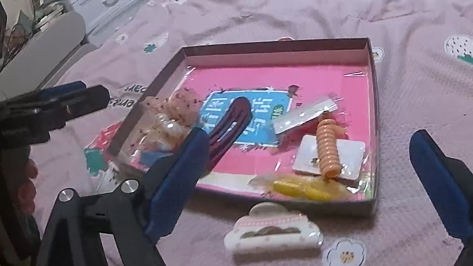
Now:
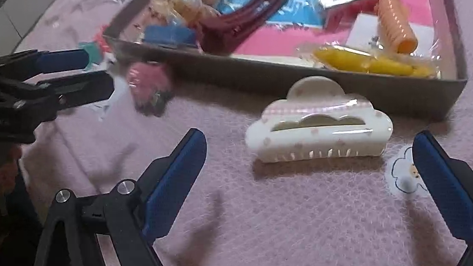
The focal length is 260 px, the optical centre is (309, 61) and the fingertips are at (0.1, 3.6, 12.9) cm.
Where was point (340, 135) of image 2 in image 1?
[284, 240]
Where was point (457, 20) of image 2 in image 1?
[382, 138]
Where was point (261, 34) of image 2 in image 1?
[230, 154]
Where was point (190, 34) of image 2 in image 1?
[175, 158]
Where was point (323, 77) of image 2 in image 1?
[271, 203]
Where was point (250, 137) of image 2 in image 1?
[227, 243]
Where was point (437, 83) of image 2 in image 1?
[352, 203]
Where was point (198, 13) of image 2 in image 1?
[180, 138]
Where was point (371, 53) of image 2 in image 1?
[303, 182]
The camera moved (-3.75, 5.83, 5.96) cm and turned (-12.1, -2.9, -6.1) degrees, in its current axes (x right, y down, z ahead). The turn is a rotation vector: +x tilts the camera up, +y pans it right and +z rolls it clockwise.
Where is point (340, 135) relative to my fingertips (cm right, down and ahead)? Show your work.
Match in image 1: (284, 240)
Lens distortion: too large to triangulate
Estimated depth ≈ 12.5 cm
Right of the camera = (x − centre x) × depth ÷ focal length = (340 − 309) × 12.5 ÷ 260 = 1.5 cm
Down from the camera = (y − centre y) × depth ÷ focal length = (135 − 61) × 12.5 ÷ 260 = 3.6 cm
From the fingertips = (right, down, depth) − fingertips = (1.5, 3.6, 12.5) − (0.1, 3.6, 12.9) = (1.4, 0.0, -0.4) cm
Between the fingers? yes
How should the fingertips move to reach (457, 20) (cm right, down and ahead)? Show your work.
Match in image 1: (382, 138)
Lens distortion: too large to triangulate
Estimated depth ≈ 15.7 cm
Right of the camera ≈ 10.3 cm
Down from the camera ≈ -2.9 cm
From the fingertips = (right, down, depth) − fingertips = (10.3, -2.9, 15.7) − (0.1, 3.6, 12.9) = (10.2, -6.5, 2.8) cm
Between the fingers? no
